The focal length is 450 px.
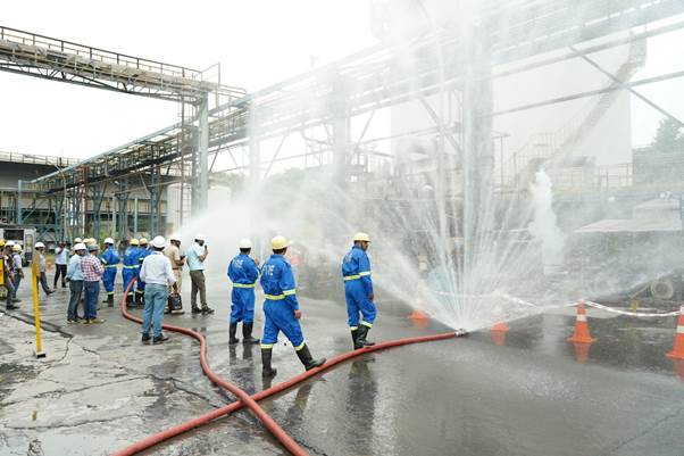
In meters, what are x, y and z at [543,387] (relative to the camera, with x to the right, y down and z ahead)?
(2.32, 1.83, 5.21)

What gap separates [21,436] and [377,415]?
3.28m

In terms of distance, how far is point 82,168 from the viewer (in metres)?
35.3

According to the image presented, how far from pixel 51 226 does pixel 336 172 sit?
3848 cm

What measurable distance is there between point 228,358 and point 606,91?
29.5ft

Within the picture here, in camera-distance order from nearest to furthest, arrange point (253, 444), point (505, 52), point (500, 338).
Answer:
point (253, 444) < point (500, 338) < point (505, 52)

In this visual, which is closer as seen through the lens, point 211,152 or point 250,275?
point 250,275

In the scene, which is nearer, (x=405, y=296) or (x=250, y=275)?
(x=250, y=275)

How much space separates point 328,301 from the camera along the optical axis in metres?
12.4

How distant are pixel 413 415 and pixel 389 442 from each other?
644 mm

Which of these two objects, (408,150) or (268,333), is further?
(408,150)

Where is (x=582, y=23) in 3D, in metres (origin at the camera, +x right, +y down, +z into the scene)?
(5.34, -4.55, 10.09)

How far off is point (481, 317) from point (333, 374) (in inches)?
182

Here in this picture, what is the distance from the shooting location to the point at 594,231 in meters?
12.8

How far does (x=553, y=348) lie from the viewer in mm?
6980

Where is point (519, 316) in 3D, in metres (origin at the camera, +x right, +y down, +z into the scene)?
(3.76, 1.87, 9.59)

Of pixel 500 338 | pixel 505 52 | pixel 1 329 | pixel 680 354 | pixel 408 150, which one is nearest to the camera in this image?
pixel 680 354

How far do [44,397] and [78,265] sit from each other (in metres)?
5.30

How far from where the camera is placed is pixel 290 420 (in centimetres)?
436

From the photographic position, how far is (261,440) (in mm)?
3947

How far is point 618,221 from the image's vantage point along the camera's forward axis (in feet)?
43.7

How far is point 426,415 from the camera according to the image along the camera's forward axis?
4.42 meters

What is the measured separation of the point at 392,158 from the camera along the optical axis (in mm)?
18125
